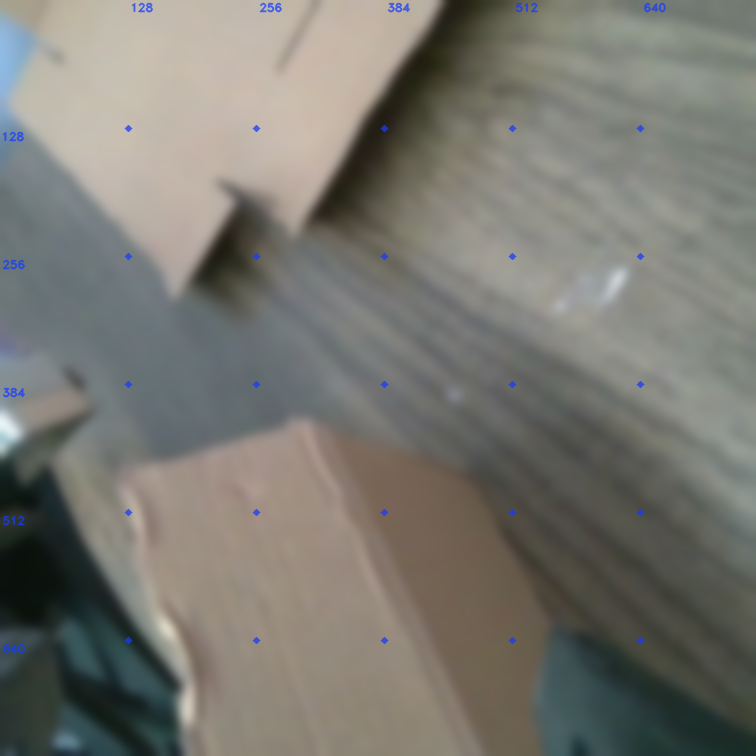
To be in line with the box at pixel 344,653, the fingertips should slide 1 centimetre right.
